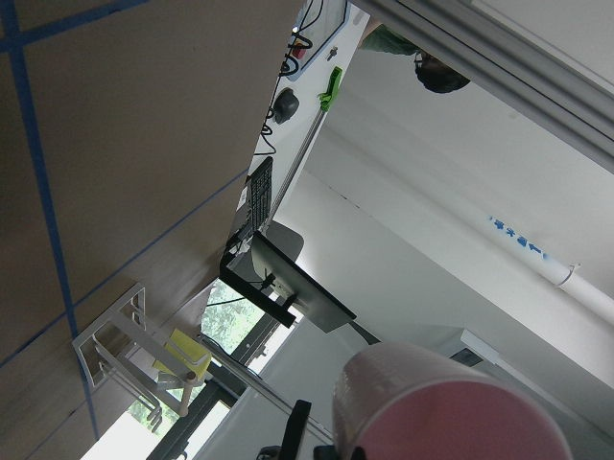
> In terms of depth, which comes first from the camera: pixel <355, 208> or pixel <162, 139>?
pixel <162, 139>
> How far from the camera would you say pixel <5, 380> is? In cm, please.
approx. 54.7cm
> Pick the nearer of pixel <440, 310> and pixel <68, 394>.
pixel <68, 394>
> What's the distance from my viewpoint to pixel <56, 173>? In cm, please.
approx. 39.6cm
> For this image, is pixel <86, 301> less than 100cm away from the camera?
yes
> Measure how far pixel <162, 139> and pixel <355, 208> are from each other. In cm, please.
approx. 200.4cm
